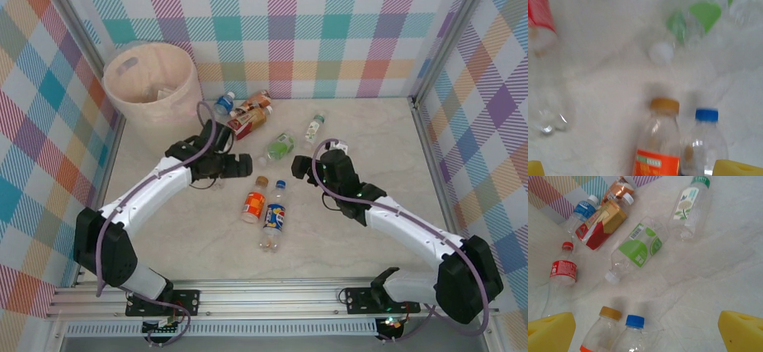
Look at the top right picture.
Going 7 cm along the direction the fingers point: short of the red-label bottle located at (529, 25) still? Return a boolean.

True

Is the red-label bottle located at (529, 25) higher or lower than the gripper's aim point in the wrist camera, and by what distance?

6.9 cm up.

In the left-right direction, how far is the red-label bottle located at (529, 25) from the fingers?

10.2 cm left.

